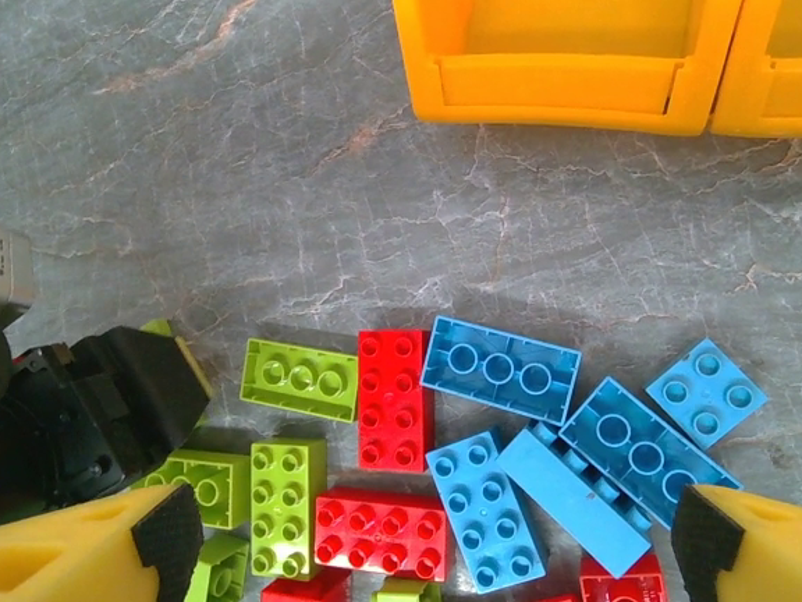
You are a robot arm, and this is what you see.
### If the red lego at (394, 400) and the blue lego at (703, 392) traded places, would the blue lego at (703, 392) end up to the left or right of the red lego at (394, 400)?
left

### Going to the blue lego at (703, 392) after the blue brick at (503, 552), would the gripper head left or right?
right

### If I stand where the camera is, which way do I move my hand to go from the green lego at (290, 378) to the blue brick at (503, 552), left or right?
right

